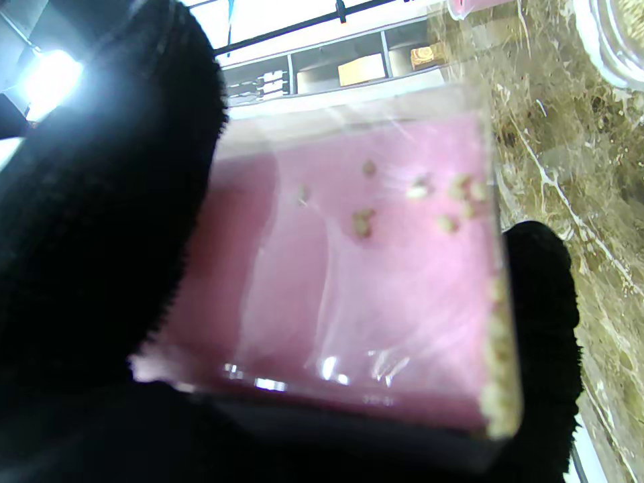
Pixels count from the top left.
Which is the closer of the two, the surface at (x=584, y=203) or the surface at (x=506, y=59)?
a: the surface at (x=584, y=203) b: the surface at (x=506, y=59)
a
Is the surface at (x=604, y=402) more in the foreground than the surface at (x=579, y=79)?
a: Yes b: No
b
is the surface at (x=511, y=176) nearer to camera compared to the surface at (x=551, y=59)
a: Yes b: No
b
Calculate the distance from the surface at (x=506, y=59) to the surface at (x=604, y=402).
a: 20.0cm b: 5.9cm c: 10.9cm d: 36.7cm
d
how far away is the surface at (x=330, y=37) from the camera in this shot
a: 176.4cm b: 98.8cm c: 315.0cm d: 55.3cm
b
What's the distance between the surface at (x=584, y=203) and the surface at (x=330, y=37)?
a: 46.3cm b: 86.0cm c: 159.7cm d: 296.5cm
b
